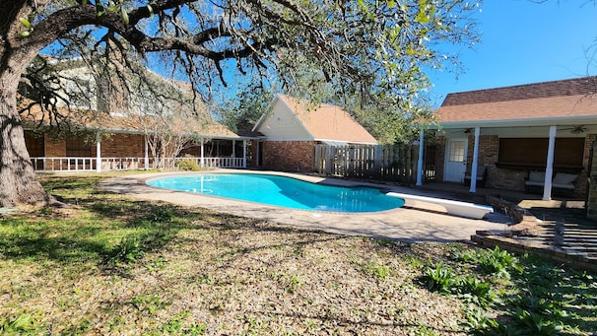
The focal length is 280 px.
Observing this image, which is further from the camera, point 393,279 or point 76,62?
point 76,62

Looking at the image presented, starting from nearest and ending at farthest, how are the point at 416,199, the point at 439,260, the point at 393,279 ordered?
the point at 393,279 → the point at 439,260 → the point at 416,199

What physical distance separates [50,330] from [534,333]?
4287 millimetres

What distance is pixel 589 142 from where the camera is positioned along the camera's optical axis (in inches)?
450

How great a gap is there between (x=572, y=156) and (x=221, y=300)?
1520 cm

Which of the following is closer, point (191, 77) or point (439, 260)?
point (439, 260)

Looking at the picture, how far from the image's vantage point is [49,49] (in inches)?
407

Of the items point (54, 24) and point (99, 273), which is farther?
point (54, 24)

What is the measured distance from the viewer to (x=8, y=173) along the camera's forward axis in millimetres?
5521

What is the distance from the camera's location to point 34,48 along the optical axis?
18.2 feet

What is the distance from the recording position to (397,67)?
4338mm

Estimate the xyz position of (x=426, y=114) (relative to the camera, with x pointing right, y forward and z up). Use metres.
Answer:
(4.15, 9.25, 1.73)

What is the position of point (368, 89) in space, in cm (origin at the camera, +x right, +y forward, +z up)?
(150, 602, 168)

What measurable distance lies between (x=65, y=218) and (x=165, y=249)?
293 centimetres

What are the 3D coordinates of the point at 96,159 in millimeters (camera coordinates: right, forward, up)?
(-12928, 17847, 567)

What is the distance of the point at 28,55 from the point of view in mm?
5564

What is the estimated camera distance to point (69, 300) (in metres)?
2.85

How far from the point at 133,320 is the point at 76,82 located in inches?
467

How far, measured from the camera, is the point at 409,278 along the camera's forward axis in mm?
3718

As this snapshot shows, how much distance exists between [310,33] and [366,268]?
410cm

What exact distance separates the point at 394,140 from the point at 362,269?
16.6m

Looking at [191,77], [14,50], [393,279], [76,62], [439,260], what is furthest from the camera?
[76,62]

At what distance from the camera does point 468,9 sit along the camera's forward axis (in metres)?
5.16
